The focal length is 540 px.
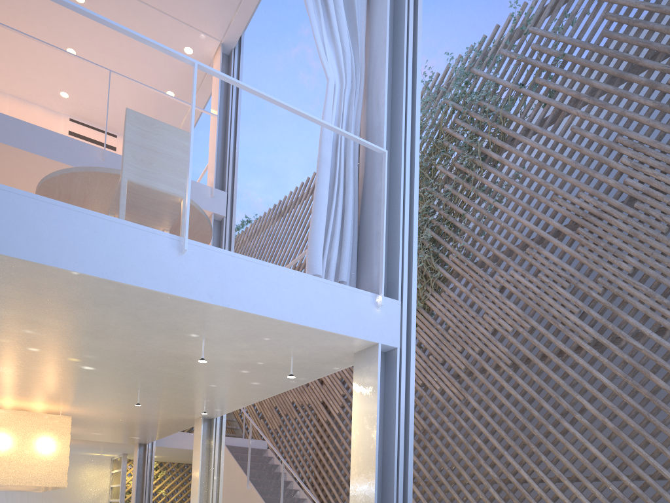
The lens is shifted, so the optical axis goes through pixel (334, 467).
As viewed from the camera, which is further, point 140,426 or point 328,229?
point 140,426

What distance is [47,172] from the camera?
10.2 feet

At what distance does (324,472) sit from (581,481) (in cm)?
243

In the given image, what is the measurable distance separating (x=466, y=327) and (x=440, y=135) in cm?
159

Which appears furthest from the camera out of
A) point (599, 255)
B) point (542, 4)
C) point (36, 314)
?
point (542, 4)

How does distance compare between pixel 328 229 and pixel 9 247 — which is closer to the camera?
pixel 9 247

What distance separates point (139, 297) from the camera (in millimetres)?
1462

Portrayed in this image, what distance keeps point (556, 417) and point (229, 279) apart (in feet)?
7.67

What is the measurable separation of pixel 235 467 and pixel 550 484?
2.99 m

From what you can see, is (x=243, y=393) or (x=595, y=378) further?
(x=595, y=378)

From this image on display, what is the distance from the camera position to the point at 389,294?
74.7 inches

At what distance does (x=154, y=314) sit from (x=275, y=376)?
2.52 feet

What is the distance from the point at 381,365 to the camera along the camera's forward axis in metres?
1.89

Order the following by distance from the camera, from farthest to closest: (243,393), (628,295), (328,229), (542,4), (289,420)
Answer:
(289,420)
(542,4)
(628,295)
(243,393)
(328,229)

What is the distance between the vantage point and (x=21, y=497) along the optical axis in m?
6.10

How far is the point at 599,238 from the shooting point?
3135 mm

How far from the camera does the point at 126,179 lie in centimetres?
154

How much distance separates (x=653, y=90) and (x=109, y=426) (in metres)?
3.95

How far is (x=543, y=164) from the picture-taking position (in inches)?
134

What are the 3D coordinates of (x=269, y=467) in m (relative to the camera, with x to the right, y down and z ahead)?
(-0.66, 0.00, 5.45)

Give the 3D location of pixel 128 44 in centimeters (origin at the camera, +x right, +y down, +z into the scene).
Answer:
(-138, -283, 361)

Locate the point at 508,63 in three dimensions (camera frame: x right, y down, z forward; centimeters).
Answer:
(120, -281, 374)

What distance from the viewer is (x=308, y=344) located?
1838 mm
